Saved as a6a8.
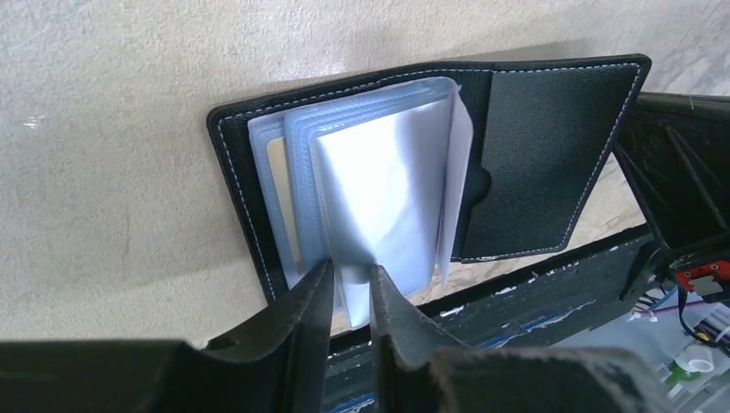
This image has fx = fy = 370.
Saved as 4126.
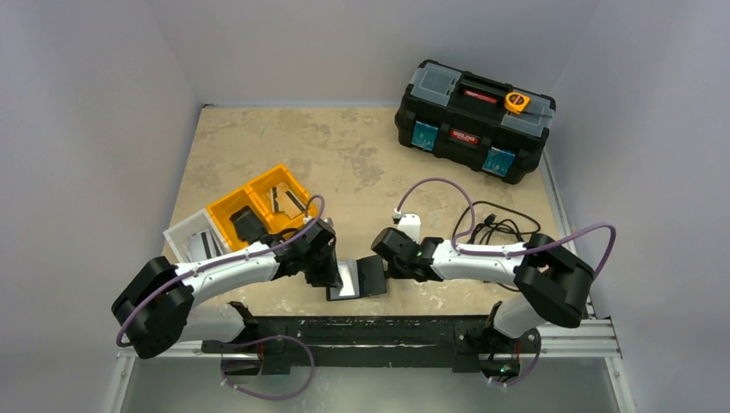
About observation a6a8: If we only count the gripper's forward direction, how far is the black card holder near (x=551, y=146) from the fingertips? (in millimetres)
About 39 millimeters
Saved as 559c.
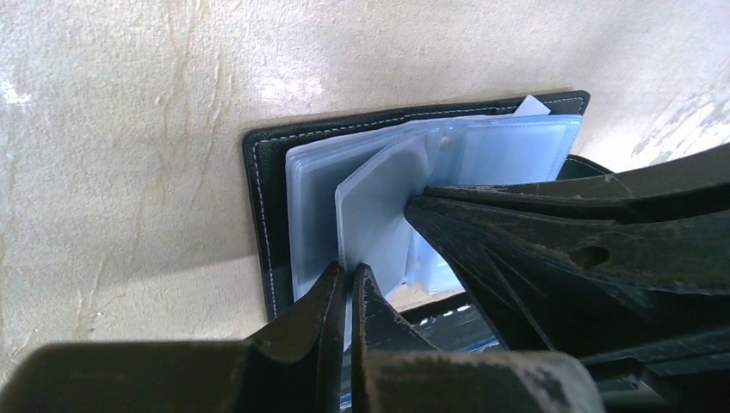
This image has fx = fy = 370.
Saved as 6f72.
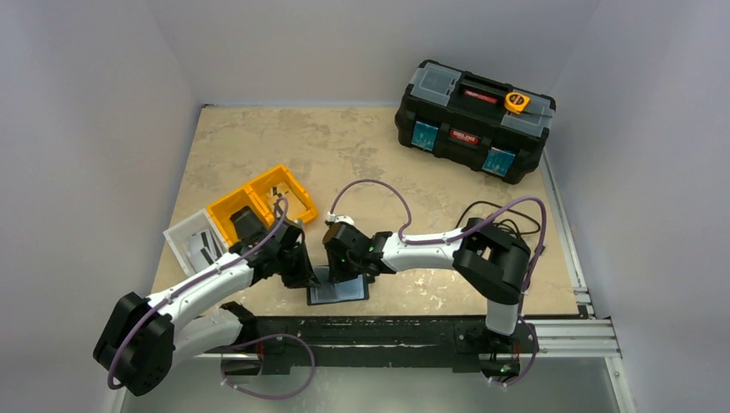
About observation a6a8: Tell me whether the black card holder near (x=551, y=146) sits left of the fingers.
No
